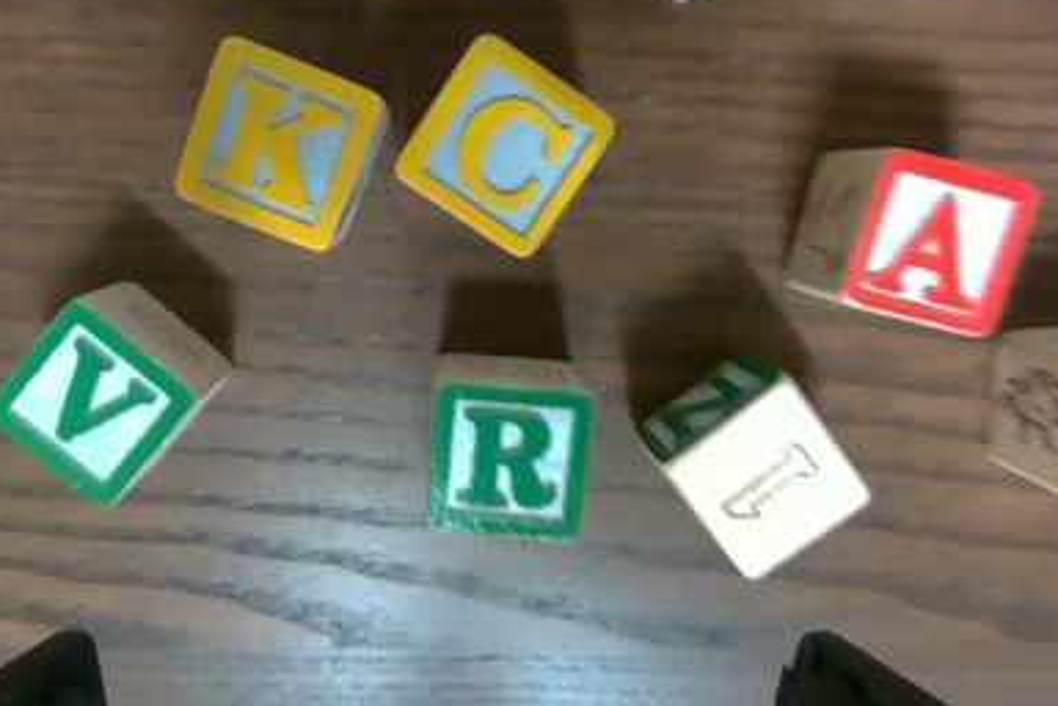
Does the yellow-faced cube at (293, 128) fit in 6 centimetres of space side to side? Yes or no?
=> Yes
